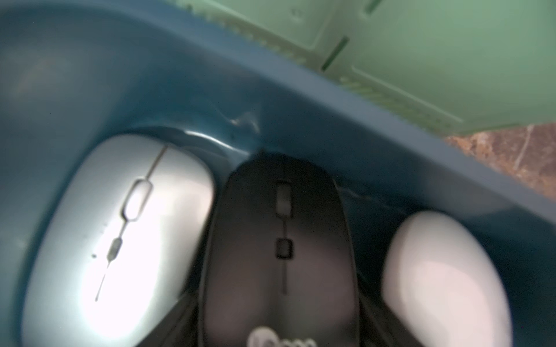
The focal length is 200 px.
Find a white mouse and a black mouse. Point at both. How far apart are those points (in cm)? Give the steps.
White mouse: at (452, 270), depth ≈ 7.6 cm
Black mouse: at (279, 293), depth ≈ 6.4 cm
Difference in the image plane ≈ 6.8 cm
Depth difference = 7.6 - 6.4 = 1.2 cm
Total distance = sqrt(difference in the image plane^2 + depth difference^2) = sqrt(6.8^2 + 1.2^2) = 6.9 cm
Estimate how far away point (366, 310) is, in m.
0.070
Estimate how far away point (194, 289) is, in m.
0.080
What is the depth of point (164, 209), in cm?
8.0
